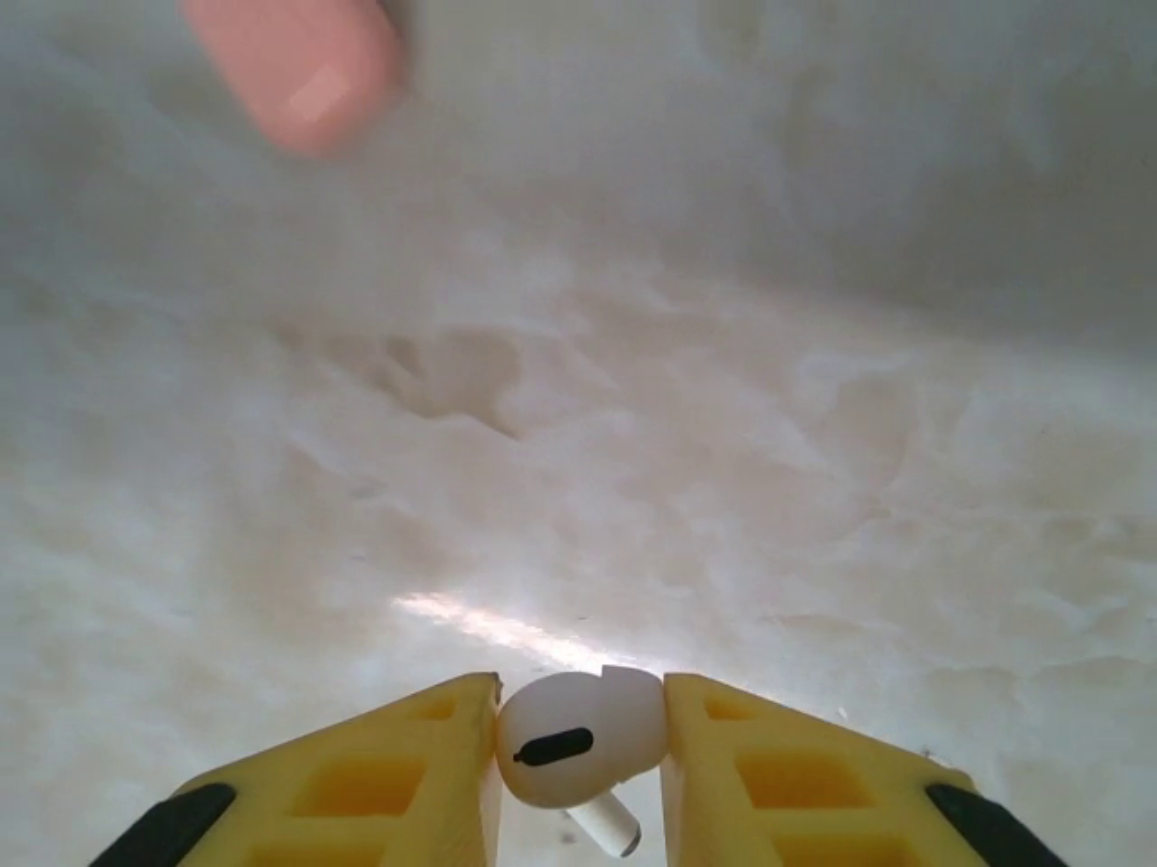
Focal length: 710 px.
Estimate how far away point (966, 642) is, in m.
0.17
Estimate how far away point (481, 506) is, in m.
0.20
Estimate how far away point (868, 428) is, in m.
0.17
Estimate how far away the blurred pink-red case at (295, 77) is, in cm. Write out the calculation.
Physical size ~ 4.4 cm
Endpoints: (225, 77), (405, 77)
Apparent size = 405 - 225 = 180 px
Depth = focal length * physical size / apparent size = 710 * 4.4 / 180 = 17.4 cm
